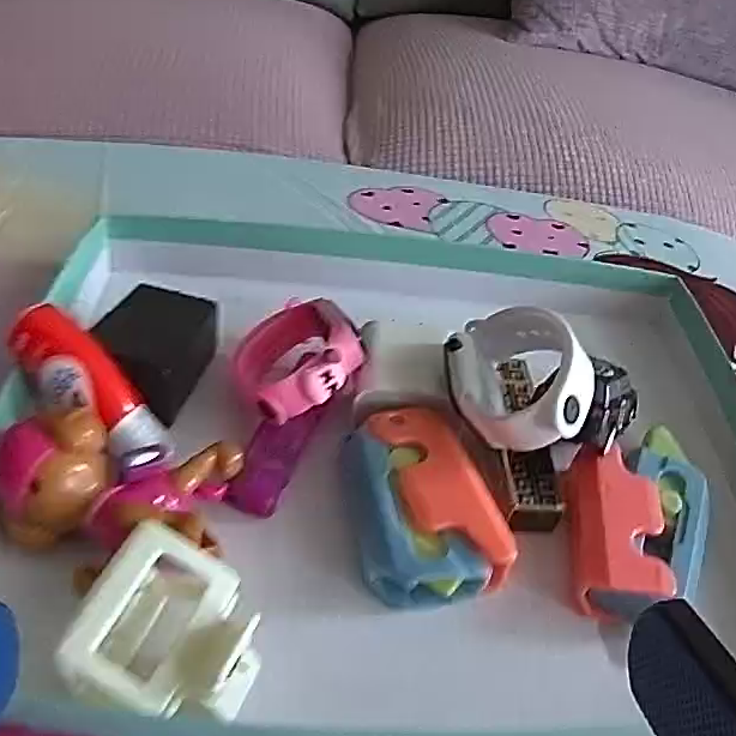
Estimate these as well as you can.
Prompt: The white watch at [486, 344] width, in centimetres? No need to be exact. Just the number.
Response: 5

